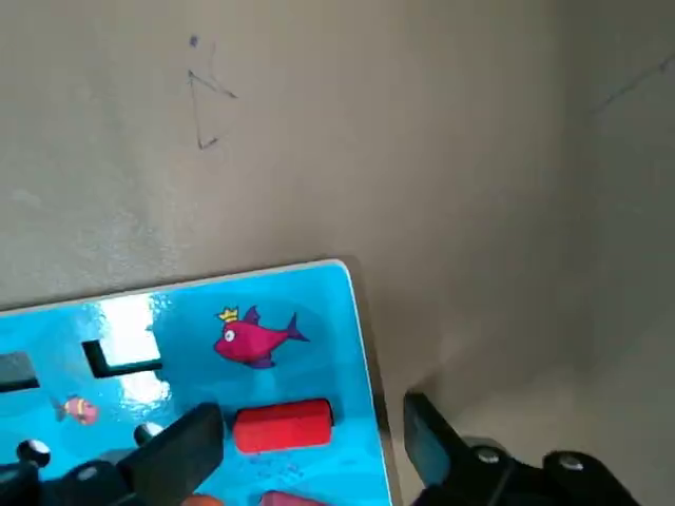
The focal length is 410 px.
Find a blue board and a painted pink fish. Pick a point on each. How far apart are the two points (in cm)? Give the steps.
Blue board: at (244, 302), depth ≈ 13.4 cm
Painted pink fish: at (252, 335), depth ≈ 13.7 cm
Gap in the image plane ≈ 1.2 cm
Depth gap = 13.7 − 13.4 = 0.3 cm
Total distance = √(gap in the image plane² + depth gap²) = √(1.2² + 0.3²) = 1.2 cm
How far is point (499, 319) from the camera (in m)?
0.137
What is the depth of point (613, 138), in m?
0.121
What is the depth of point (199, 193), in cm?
12.8
